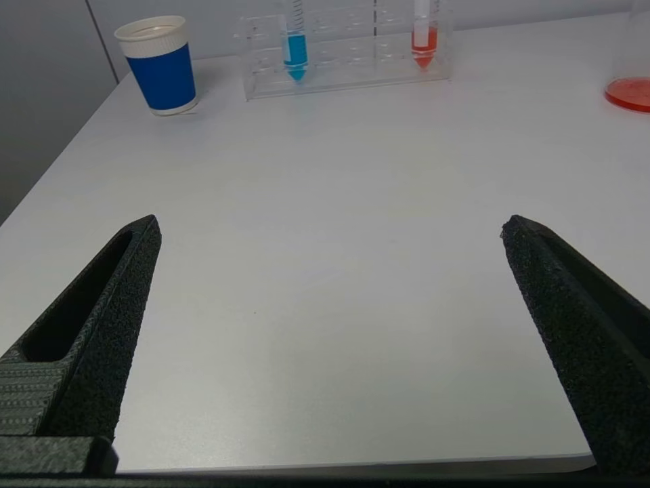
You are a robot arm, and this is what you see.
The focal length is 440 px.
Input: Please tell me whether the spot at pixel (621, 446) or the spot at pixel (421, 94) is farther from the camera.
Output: the spot at pixel (421, 94)
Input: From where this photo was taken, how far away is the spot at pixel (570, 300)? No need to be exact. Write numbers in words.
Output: ninety-three millimetres
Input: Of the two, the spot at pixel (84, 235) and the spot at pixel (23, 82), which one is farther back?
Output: the spot at pixel (23, 82)
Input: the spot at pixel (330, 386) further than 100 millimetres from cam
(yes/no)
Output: yes
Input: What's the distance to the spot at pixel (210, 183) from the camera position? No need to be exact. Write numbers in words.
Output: three hundred eighty-eight millimetres
